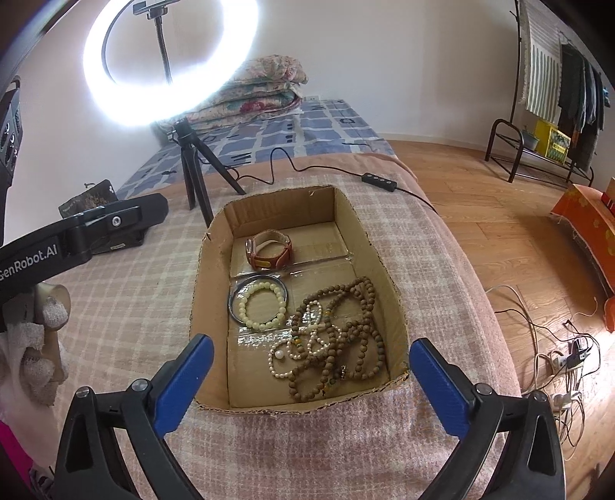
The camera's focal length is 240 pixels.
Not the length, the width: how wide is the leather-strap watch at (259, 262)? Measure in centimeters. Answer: Somewhere near 6 cm.
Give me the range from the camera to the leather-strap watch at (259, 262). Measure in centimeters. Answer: It's about 28 cm away.
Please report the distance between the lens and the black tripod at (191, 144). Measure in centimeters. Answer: Roughly 30 cm from the viewpoint.
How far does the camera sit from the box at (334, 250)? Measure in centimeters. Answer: Maybe 30 cm.
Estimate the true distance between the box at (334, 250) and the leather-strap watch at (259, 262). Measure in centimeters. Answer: Estimated: 10 cm.
